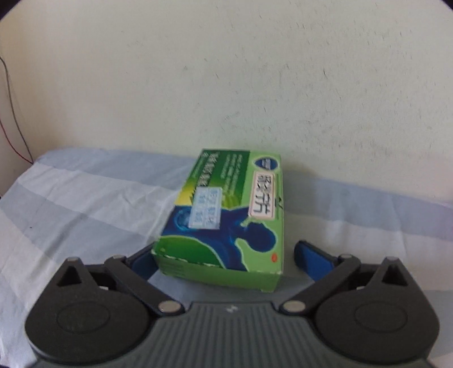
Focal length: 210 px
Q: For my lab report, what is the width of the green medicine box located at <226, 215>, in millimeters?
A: Best guess: 78 millimeters.
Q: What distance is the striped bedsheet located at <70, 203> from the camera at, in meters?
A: Its depth is about 0.194 meters.
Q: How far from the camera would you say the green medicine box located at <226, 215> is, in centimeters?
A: Maybe 14.3 centimeters.
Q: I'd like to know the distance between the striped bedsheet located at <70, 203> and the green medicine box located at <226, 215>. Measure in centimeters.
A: Straight line: 19.3 centimeters.
